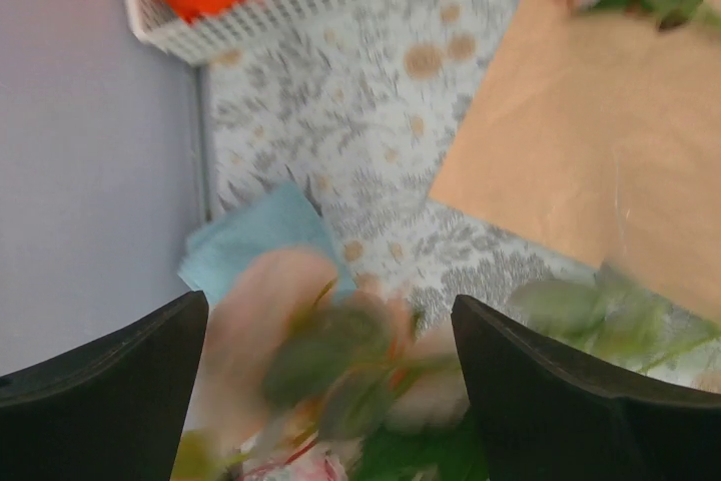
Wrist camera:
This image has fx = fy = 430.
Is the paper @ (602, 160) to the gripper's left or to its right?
right

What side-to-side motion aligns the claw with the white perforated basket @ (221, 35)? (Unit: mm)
left: 124 millimetres

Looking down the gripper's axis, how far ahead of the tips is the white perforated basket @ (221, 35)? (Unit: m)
0.389 metres

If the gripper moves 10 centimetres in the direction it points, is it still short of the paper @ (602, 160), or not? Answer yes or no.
yes

